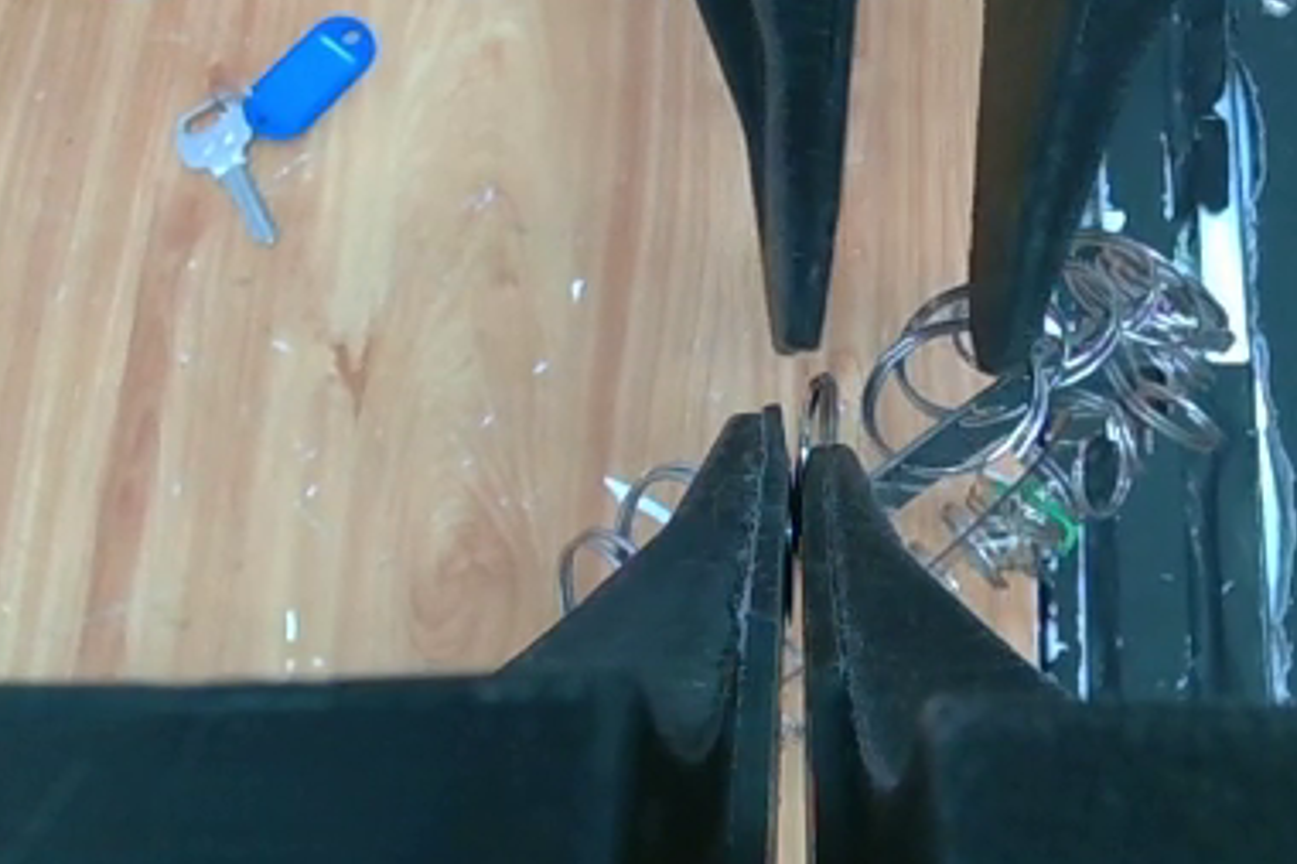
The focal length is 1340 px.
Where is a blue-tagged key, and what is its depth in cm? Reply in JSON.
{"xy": [325, 63], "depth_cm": 42.2}
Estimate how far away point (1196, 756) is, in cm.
3.4
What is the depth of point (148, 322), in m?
0.403
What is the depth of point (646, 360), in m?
0.397
